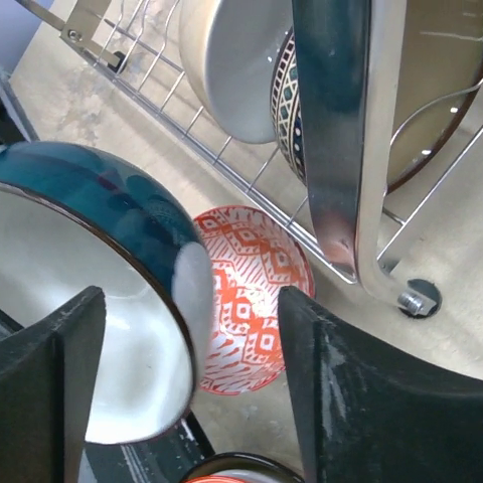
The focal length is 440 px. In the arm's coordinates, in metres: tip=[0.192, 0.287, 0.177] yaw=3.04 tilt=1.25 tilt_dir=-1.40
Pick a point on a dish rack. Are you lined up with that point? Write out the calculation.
Dish rack: pixel (337, 216)
Where the gripper would land, going straight down: (358, 324)
Error right in the image ≈ 0.053 m (measured parallel to the ground, though from here the point appears left of the landing spot)
Error up in the image ≈ 0.015 m
Image right, in the arm's axes = (cos(yaw), sin(yaw)) = (cos(3.04), sin(3.04)) = (-0.995, 0.101)
Image up, in the arm's axes = (-sin(yaw), cos(yaw)) = (-0.101, -0.995)
Move = error right × image right + error up × image up = 0.053 × (-0.995, 0.101) + 0.015 × (-0.101, -0.995) = (-0.054, -0.010) m
New position = tip + move = (0.192, 0.287) + (-0.054, -0.010) = (0.138, 0.277) m
Distance to move = √((-0.054)² + (-0.010)²) = 0.055 m
Lined up (within 0.02 m)? 0.055 ≥ 0.02, so no
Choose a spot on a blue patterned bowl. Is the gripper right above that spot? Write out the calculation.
Blue patterned bowl: pixel (50, 195)
Where the gripper would land, going straight down: (358, 324)
Error right in the image ≈ -0.006 m
Error up in the image ≈ 0.020 m
Image right, in the arm's axes = (cos(yaw), sin(yaw)) = (cos(3.04), sin(3.04)) = (-0.995, 0.101)
Image up, in the arm's axes = (-sin(yaw), cos(yaw)) = (-0.101, -0.995)
Move = error right × image right + error up × image up = -0.006 × (-0.995, 0.101) + 0.020 × (-0.101, -0.995) = (0.004, -0.021) m
New position = tip + move = (0.192, 0.287) + (0.004, -0.021) = (0.196, 0.266) m
Distance to move = √(0.004² + (-0.021)²) = 0.021 m
Lined up (within 0.02 m)? 0.021 ≥ 0.02, so no
